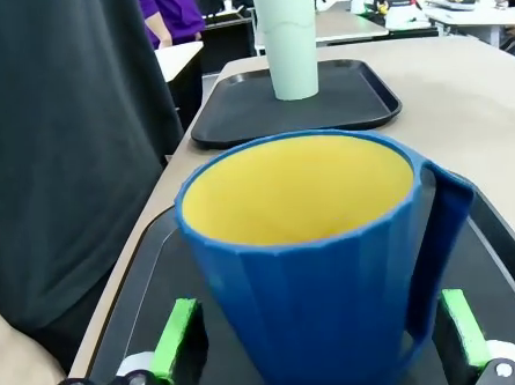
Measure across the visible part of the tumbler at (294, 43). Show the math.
Actual size ≈ 7.4 cm
Edges: (264, 46), (316, 41)
Size in pixels = √((316 − 264)² + (46 − 41)²) = 52 px
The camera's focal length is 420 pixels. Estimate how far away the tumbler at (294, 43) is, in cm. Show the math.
Distance from the camera = focal length × actual size ÷ size in pixels = 420 × 7.4 ÷ 52 = 59.8 cm
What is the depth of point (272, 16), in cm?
53.3
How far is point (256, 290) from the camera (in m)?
0.107
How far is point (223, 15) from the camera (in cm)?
382.2
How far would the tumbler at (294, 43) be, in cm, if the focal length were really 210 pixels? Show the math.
Distance from the camera = focal length × actual size ÷ size in pixels = 210 × 7.4 ÷ 52 = 29.9 cm
